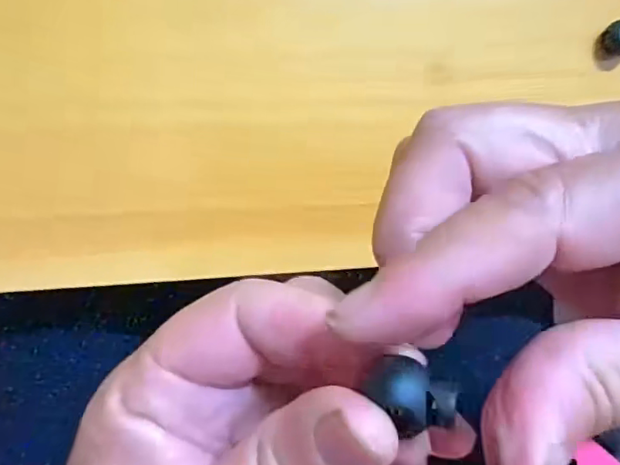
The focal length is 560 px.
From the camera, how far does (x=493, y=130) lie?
0.390 ft

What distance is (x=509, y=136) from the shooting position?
0.390ft

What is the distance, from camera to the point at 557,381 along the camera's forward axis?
0.108 metres

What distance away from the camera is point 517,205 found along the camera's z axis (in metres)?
0.100

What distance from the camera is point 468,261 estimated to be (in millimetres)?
100

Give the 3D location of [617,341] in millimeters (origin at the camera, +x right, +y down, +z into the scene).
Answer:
(63, 22, 113)

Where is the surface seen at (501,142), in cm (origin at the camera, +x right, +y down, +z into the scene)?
(4.2, -2.0, 11.8)

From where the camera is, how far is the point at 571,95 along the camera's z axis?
0.304m

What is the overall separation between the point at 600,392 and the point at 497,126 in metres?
0.058

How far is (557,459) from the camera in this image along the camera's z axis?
3.99 inches

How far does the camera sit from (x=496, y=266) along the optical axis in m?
0.100

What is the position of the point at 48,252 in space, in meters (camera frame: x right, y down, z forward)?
(-0.128, 0.009, 0.280)

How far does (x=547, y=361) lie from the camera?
111 mm
